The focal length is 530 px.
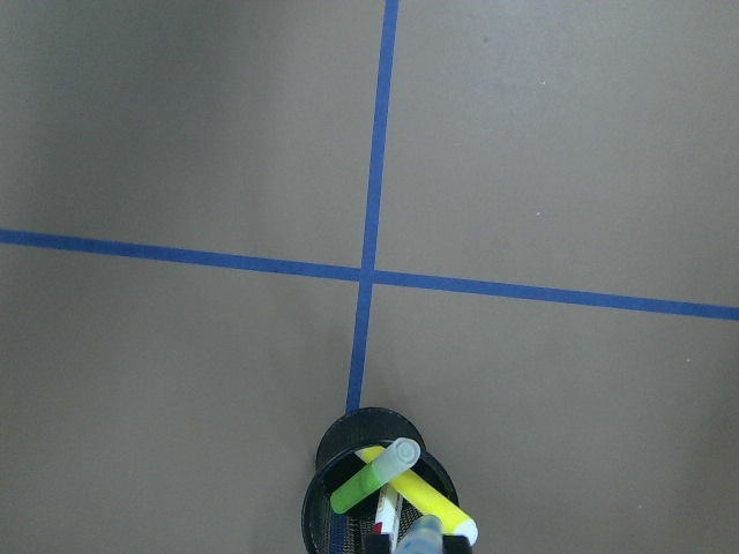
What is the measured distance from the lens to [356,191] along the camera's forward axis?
40.0 cm

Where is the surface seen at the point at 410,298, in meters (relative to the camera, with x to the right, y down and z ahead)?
(0.031, 0.017, 0.400)

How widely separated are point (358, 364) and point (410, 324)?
1.91 inches

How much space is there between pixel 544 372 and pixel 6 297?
402 mm

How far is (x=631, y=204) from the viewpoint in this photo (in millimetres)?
411

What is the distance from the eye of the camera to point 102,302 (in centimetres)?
39.0

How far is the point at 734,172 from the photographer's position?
1.363ft

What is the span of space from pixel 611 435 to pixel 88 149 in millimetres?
447

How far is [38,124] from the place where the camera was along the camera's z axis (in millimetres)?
390

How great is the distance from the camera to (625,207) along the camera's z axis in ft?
1.348

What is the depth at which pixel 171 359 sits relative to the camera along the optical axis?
39.1cm

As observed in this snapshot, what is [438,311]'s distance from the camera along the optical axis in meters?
0.401

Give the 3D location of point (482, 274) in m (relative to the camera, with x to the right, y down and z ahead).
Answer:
(0.085, -0.001, 0.403)

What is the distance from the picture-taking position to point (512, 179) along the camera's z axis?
0.406 m

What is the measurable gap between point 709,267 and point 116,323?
0.452 metres

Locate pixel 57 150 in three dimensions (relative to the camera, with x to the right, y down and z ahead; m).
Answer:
(-0.229, -0.091, 0.390)

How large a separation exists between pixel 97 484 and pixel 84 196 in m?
0.210

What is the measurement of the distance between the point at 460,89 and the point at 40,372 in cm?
37.4
